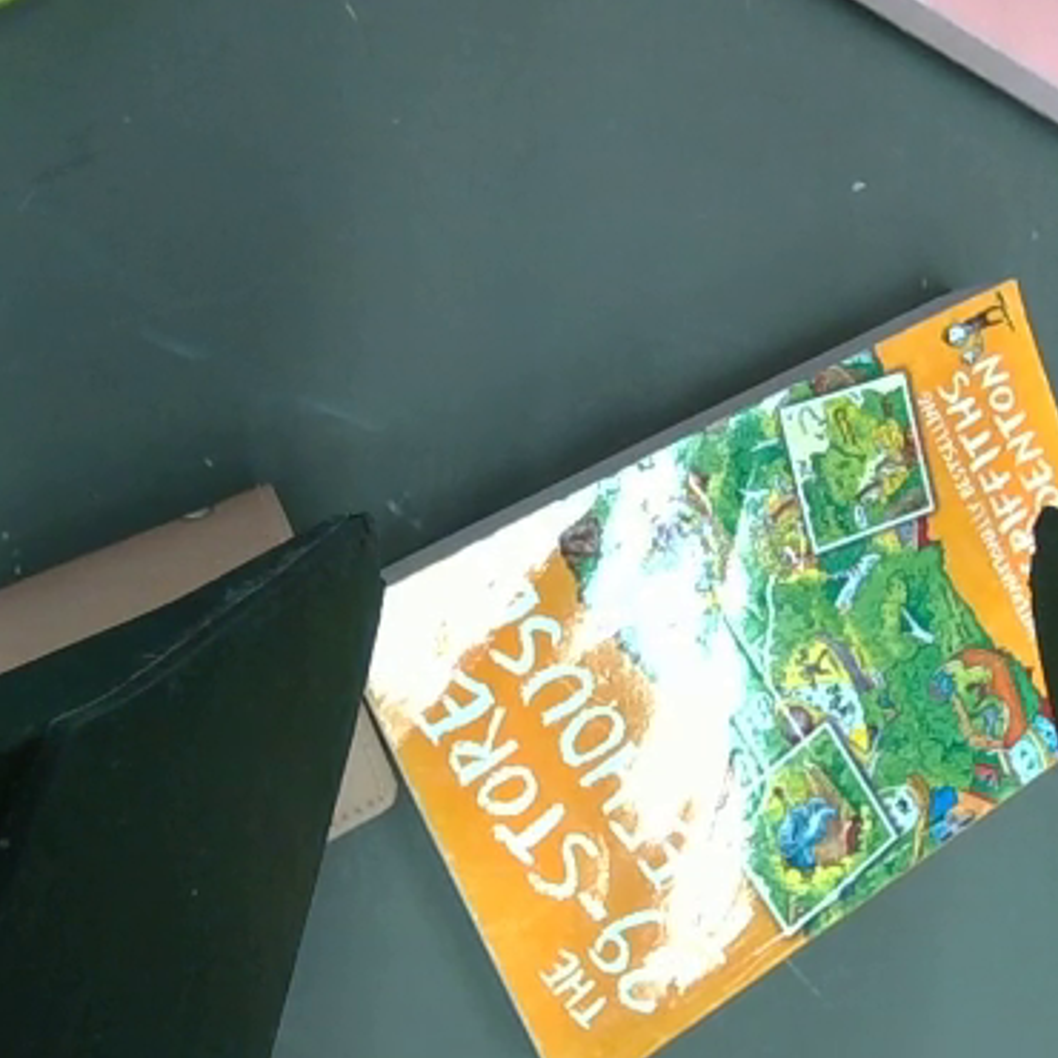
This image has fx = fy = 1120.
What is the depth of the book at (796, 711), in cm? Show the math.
Actual size ~ 13.0 cm
Endpoints: (663, 438), (883, 888)
Size in the image = sqrt((883 - 663)**2 + (888 - 438)**2) = 501 px
Distance from the camera = focal length * actual size / size in the image = 1120 * 13.0 / 501 = 29.1 cm
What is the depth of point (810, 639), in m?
0.280
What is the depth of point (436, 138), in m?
0.274
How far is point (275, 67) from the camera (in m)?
0.261
